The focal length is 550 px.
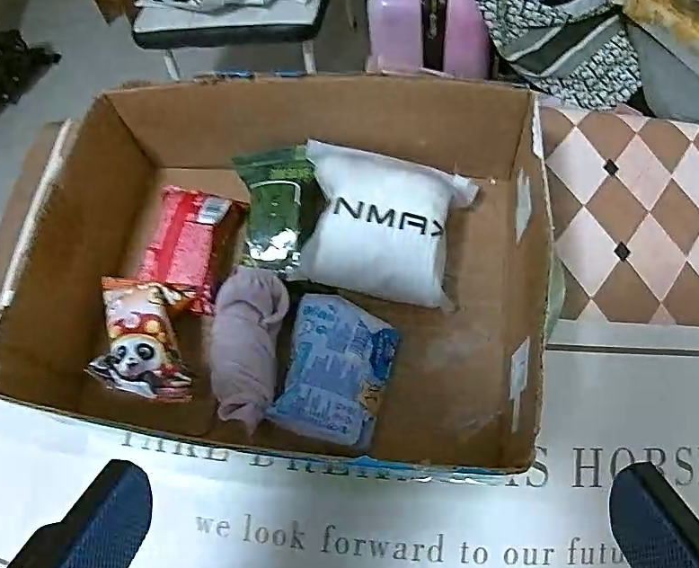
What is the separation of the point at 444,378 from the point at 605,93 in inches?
29.99

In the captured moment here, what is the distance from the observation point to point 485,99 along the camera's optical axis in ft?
1.137

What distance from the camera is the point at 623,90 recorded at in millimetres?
865

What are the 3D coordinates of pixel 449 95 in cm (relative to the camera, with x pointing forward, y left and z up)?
(35.0, -6.5, 12.6)

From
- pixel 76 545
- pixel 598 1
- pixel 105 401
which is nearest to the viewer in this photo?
pixel 76 545

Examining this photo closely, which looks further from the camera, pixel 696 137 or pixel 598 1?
pixel 598 1

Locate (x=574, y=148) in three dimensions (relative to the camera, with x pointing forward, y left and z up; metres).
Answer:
(0.430, -0.188, 0.115)

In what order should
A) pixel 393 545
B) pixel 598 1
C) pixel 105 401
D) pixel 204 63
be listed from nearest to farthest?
pixel 393 545 < pixel 105 401 < pixel 598 1 < pixel 204 63

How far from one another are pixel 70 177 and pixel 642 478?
393 mm

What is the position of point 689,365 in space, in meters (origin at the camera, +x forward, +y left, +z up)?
(0.347, -0.248, -0.058)

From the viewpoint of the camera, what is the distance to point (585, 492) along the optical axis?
1.061 feet

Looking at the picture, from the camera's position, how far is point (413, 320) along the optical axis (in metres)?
0.381

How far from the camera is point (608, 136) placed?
43.1cm

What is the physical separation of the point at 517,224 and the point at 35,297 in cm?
33.5

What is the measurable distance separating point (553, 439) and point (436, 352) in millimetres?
100

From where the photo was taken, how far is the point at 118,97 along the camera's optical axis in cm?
38.6

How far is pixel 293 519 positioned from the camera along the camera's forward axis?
341 millimetres

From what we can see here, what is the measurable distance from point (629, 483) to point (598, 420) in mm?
278

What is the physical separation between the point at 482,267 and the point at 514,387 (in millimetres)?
107

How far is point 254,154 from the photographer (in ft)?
1.372

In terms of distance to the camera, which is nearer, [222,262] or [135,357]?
[135,357]

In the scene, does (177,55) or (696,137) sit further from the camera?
(177,55)

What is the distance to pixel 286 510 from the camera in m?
0.343
